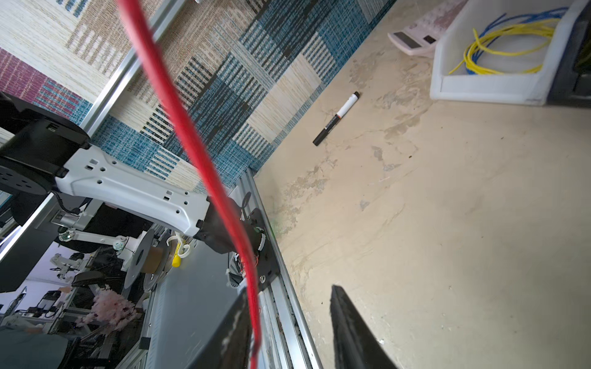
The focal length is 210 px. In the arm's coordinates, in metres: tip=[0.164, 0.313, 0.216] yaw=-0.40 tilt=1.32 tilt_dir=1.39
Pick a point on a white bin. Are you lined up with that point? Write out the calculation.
White bin: at (509, 89)
Going straight down, the gripper lands at: (427, 350)
Gap right in the picture ≈ 0.188 m
Gap up in the picture ≈ 0.198 m
Picture right, in the arm's axes = (cos(yaw), sin(yaw)) = (cos(-0.40), sin(-0.40)) = (0.921, -0.389)
Picture up, in the arm's axes = (-sin(yaw), cos(yaw)) = (0.389, 0.921)
Move = gap right × picture right + gap up × picture up = 0.188 × (0.921, -0.389) + 0.198 × (0.389, 0.921) = (0.250, 0.109) m
Goal = tip + move = (0.164, 0.313) + (0.250, 0.109) = (0.414, 0.422) m
Distance to move = √(0.250² + 0.109²) = 0.273 m
Lined up (within 0.02 m)? 0.273 ≥ 0.02, so no
